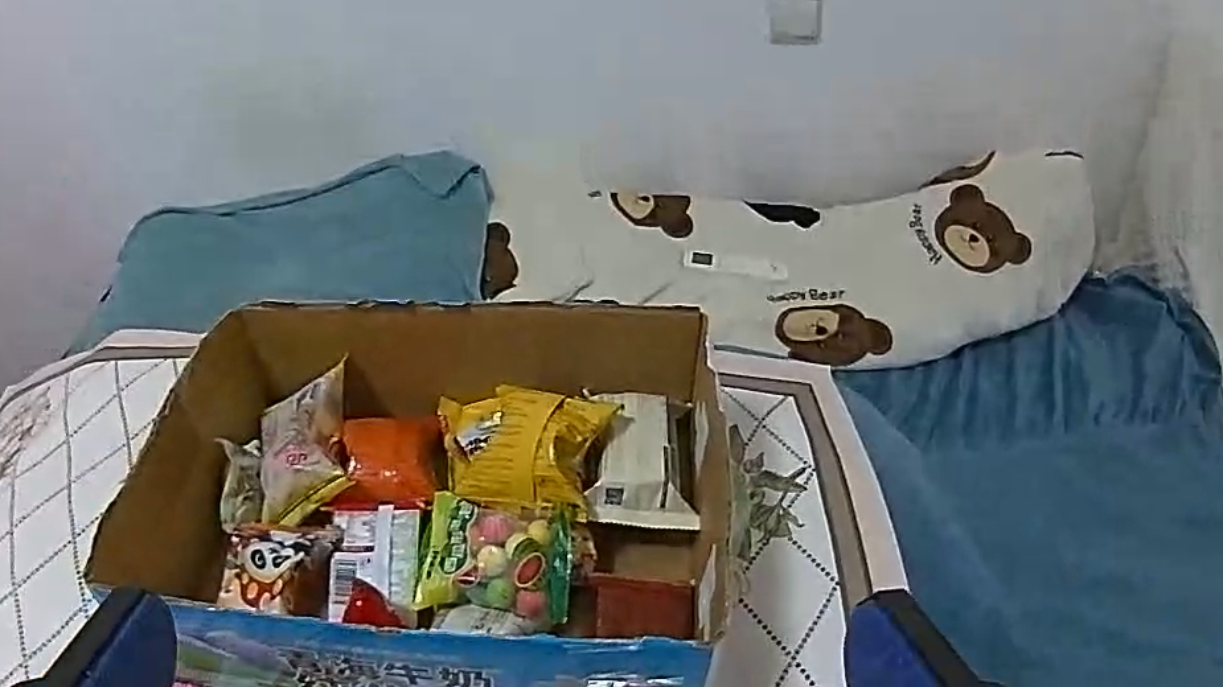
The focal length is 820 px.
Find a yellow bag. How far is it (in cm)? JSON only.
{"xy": [528, 440], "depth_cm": 48.3}
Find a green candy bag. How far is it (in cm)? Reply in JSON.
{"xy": [501, 554], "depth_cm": 45.1}
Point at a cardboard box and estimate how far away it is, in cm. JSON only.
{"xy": [462, 685], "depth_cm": 39.1}
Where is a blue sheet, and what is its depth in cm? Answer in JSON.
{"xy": [1083, 546], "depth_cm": 79.6}
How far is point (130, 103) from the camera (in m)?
1.354
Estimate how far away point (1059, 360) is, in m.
1.029
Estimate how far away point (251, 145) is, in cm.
139.1
